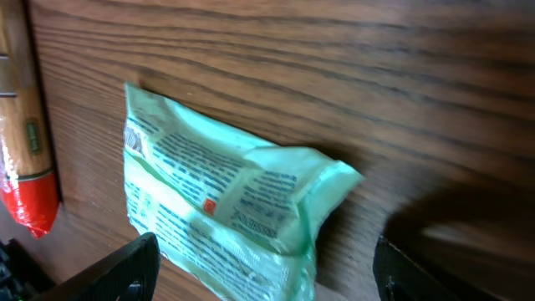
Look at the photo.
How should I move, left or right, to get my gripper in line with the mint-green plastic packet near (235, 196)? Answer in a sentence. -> Relative to my fingers, the mint-green plastic packet near (235, 196) is on my left.
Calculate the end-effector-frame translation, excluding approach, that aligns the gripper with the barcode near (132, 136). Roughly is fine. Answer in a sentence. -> The end effector points straight at the barcode near (132, 136) after shifting 65mm to the left and 22mm up.
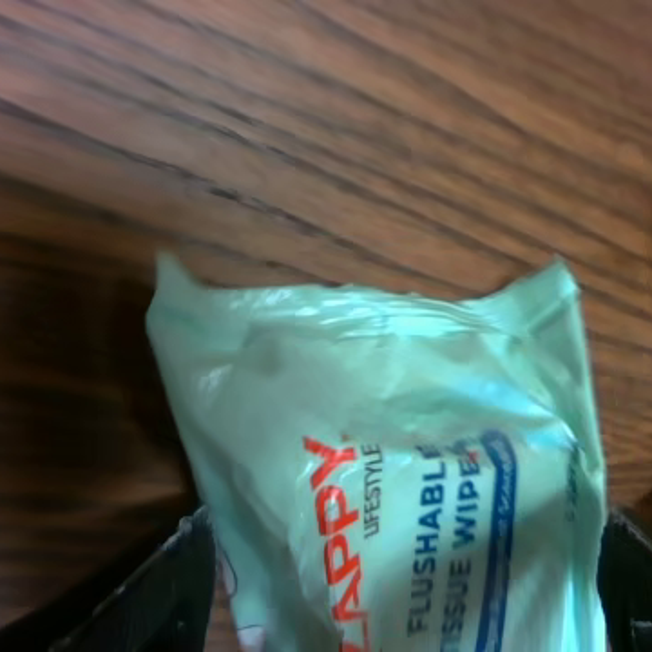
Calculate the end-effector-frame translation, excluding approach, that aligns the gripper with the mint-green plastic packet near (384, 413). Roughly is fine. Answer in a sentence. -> The end effector points straight at the mint-green plastic packet near (384, 413) after shifting 4mm to the left and 14mm up.
